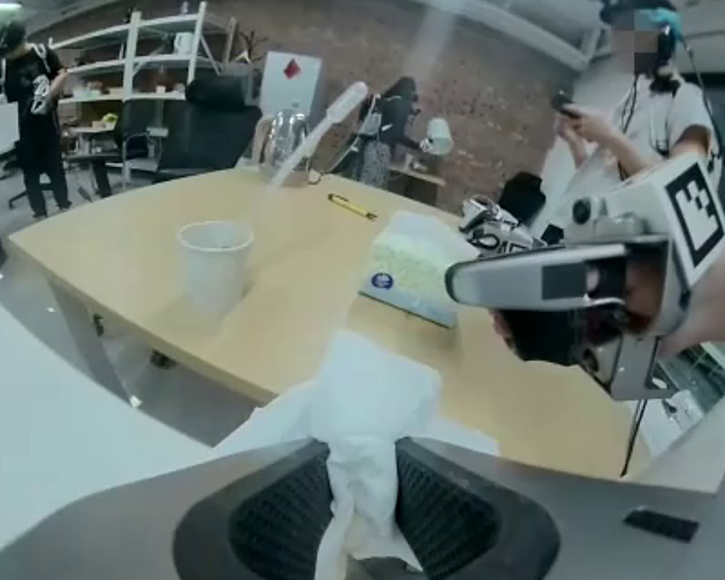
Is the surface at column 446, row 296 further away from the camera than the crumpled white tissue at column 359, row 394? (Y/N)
Y
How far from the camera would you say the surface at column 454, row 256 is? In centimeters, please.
33.4 cm
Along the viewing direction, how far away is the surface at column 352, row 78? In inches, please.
106.0 in
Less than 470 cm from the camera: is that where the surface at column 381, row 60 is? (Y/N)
Y
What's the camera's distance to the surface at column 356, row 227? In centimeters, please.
59.6 cm
